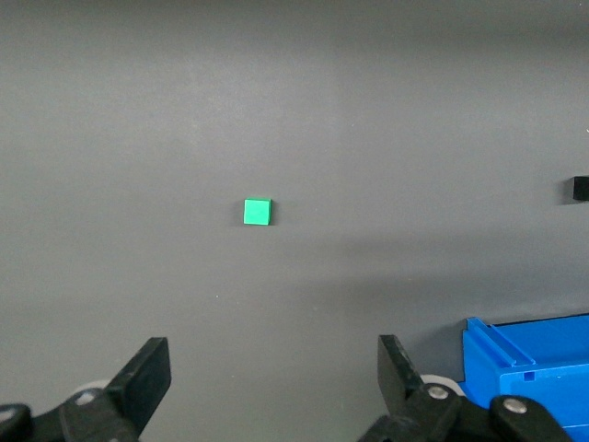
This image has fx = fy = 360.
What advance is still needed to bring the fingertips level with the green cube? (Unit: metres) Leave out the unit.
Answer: 0.360
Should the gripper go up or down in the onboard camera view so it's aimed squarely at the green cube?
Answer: up
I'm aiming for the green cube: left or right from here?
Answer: left
